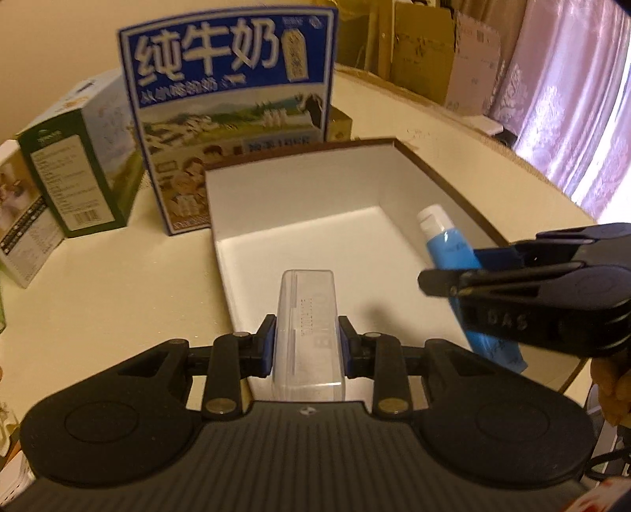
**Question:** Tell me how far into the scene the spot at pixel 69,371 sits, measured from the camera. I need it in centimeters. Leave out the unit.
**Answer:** 23.4

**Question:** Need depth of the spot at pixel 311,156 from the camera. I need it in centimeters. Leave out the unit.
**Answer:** 33.3

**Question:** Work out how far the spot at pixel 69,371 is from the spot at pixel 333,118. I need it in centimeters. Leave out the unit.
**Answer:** 61.5

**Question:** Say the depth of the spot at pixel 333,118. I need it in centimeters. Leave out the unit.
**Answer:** 55.6

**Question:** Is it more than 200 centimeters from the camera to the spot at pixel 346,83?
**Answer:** No.

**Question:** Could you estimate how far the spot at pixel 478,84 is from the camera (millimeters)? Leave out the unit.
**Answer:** 857

